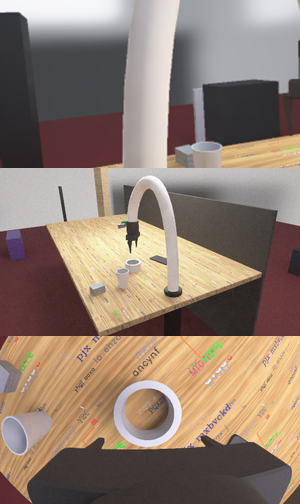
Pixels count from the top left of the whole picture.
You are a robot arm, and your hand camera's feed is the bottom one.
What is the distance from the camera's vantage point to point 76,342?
0.750 ft

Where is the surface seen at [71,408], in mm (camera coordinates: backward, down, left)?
(-258, -20, 144)

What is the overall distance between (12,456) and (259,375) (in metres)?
0.607

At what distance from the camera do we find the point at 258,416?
0.921 feet

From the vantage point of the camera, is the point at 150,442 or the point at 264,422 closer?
the point at 150,442

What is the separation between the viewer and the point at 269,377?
0.261 m

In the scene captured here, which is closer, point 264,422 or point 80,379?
point 80,379

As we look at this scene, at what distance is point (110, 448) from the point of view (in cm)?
28.0

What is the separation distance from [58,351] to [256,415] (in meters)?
0.417

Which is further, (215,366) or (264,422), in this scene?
(264,422)

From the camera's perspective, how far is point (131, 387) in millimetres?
208

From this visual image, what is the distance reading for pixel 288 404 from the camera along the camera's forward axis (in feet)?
0.918

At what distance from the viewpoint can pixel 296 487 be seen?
367mm

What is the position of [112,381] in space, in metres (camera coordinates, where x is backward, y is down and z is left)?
(-0.250, -0.064, 0.062)

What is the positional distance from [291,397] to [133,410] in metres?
0.390

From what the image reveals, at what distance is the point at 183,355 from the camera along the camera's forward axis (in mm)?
245

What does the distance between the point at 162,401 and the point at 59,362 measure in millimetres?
201

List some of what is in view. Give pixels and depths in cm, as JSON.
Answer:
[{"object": "block", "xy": [5, 375], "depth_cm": 19.5}, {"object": "cup", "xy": [30, 426], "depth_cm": 18.8}]
